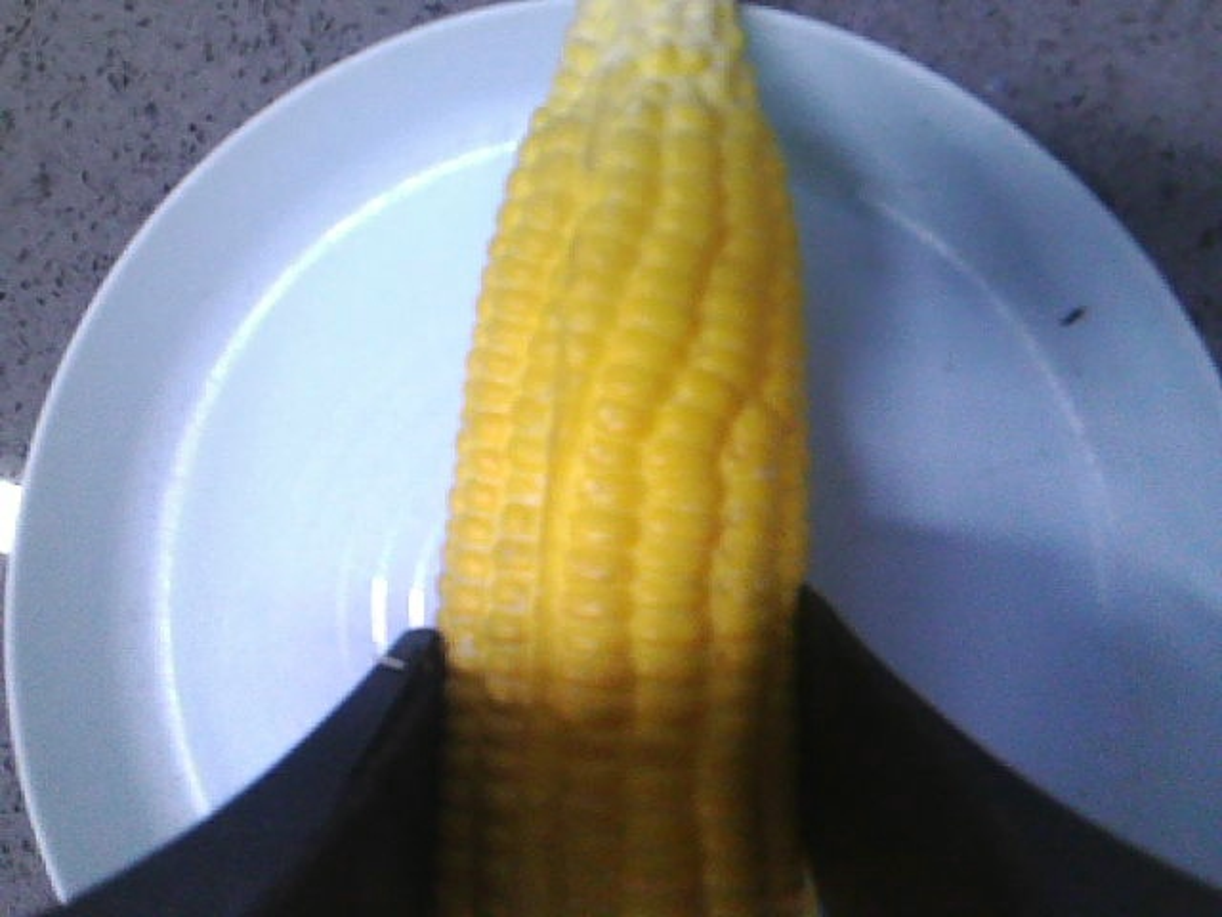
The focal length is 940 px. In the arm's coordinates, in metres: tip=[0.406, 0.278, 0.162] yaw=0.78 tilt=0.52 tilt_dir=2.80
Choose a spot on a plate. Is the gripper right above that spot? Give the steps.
Plate: at (239, 472)
Spot straight below the gripper: (629, 694)
Gap right in the image ≈ -0.075 m
Gap up in the image ≈ 0.032 m
Image right, in the arm's axes = (cos(yaw), sin(yaw)) = (cos(0.78), sin(0.78)) = (0.711, 0.703)
Image up, in the arm's axes = (-sin(yaw), cos(yaw)) = (-0.703, 0.711)
Move = gap right · image right + gap up · image up = -0.075 · (0.711, 0.703) + 0.032 · (-0.703, 0.711) = (-0.076, -0.030) m
New position = tip + move = (0.406, 0.278) + (-0.076, -0.030) = (0.330, 0.248) m
Distance to move = √((-0.076)² + (-0.030)²) = 0.082 m
Lined up (within 0.02 m)? 0.082 ≥ 0.02, so no
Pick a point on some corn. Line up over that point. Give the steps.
Corn: at (625, 539)
Spot straight below the gripper: (629, 694)
Gap right in the image ≈ 0.003 m
Gap up in the image ≈ 0.019 m
Image right, in the arm's axes = (cos(yaw), sin(yaw)) = (cos(0.78), sin(0.78)) = (0.711, 0.703)
Image up, in the arm's axes = (-sin(yaw), cos(yaw)) = (-0.703, 0.711)
Move = gap right · image right + gap up · image up = 0.003 · (0.711, 0.703) + 0.019 · (-0.703, 0.711) = (-0.011, 0.016) m
New position = tip + move = (0.406, 0.278) + (-0.011, 0.016) = (0.395, 0.294) m
Distance to move = √((-0.011)² + 0.016²) = 0.019 m
Lined up already (within 0.02 m)? 0.019 < 0.02, so yes
